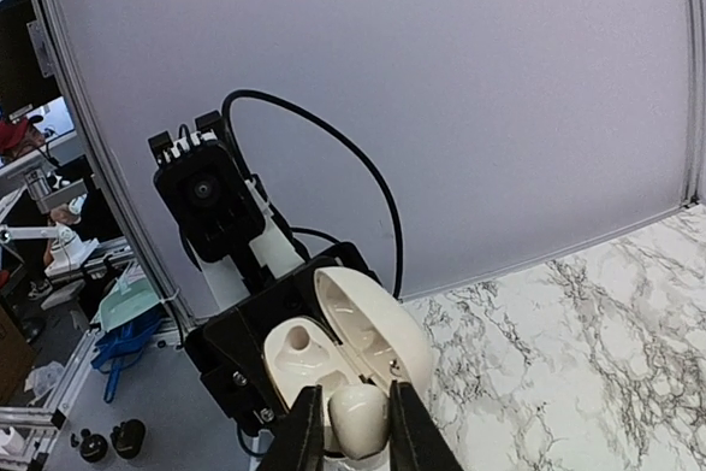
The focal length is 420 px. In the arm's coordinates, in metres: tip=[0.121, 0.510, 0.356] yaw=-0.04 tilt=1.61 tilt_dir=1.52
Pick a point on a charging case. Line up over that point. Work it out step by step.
Charging case: at (383, 348)
Spot straight below the gripper: (357, 402)
Gap right in the picture ≈ 0.006 m
Gap up in the picture ≈ 0.021 m
Picture right, in the arm's axes = (cos(yaw), sin(yaw)) = (cos(-0.04), sin(-0.04)) = (0.999, -0.040)
Picture up, in the arm's axes = (-sin(yaw), cos(yaw)) = (0.040, 0.999)
Move = gap right × picture right + gap up × picture up = 0.006 × (0.999, -0.040) + 0.021 × (0.040, 0.999) = (0.007, 0.021) m
Target = tip + move = (0.121, 0.510) + (0.007, 0.021) = (0.128, 0.531) m
Distance to move = √(0.007² + 0.021²) = 0.022 m
Already lined up (within 0.02 m)? 0.022 ≥ 0.02, so no
